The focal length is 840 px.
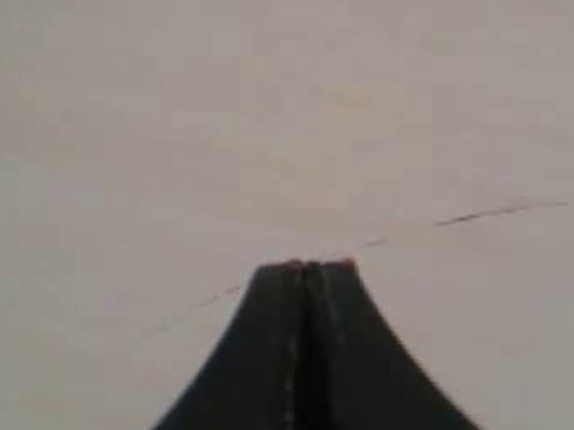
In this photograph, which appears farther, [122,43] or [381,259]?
[122,43]

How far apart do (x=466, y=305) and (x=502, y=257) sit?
34 millimetres

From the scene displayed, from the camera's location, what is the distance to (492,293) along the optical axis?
35.0cm

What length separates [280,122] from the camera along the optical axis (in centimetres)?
42.2

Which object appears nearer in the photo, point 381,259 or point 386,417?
point 386,417

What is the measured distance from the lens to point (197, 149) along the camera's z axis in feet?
1.32

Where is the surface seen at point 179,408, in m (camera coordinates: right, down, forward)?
(-0.010, 0.018, 0.084)

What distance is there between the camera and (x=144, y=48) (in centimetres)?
46.2

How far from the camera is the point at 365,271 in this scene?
355 mm

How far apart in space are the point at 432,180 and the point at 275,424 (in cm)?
32.8

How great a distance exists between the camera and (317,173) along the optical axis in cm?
39.7

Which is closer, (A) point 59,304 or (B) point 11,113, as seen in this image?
(A) point 59,304

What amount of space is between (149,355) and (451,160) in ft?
0.58

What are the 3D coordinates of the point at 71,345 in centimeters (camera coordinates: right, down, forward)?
(-7.9, 4.7, 31.9)

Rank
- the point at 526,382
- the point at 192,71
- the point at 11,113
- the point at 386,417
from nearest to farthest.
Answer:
1. the point at 386,417
2. the point at 526,382
3. the point at 11,113
4. the point at 192,71

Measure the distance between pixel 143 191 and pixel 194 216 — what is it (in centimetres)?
2.8

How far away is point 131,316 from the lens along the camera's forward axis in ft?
1.08

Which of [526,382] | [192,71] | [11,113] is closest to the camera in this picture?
[526,382]

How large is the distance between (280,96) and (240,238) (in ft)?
0.35

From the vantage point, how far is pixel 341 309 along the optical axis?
4.01 inches

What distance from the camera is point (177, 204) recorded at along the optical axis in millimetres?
375

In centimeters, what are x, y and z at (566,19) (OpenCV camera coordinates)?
(17.5, -12.2, 51.9)

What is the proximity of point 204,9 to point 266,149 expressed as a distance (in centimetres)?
13.6
